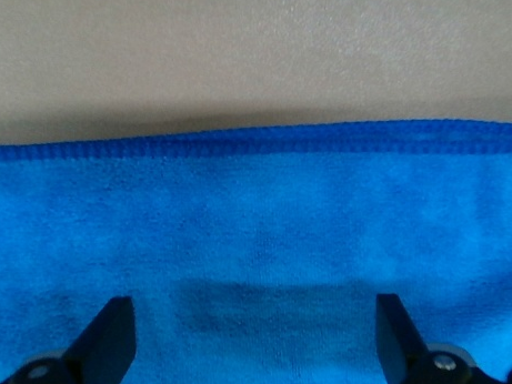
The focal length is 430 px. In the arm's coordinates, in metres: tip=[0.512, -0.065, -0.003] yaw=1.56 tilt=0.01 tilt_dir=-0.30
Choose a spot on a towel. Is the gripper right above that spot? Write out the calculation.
Towel: at (281, 249)
Where the gripper would land: (255, 305)
Offset right in the picture ≈ 0.011 m
Offset up in the picture ≈ 0.024 m
Picture right, in the arm's axes = (cos(yaw), sin(yaw)) = (cos(1.56), sin(1.56)) = (0.011, 1.000)
Picture up, in the arm's axes = (-sin(yaw), cos(yaw)) = (-1.000, 0.011)
Move = offset right * picture right + offset up * picture up = 0.011 * (0.011, 1.000) + 0.024 * (-1.000, 0.011) = (-0.024, 0.011) m
Target = tip + move = (0.512, -0.065) + (-0.024, 0.011) = (0.488, -0.054) m
Distance to move = sqrt((-0.024)^2 + 0.011^2) = 0.026 m
Lined up (within 0.02 m)? 0.026 >= 0.02, so no
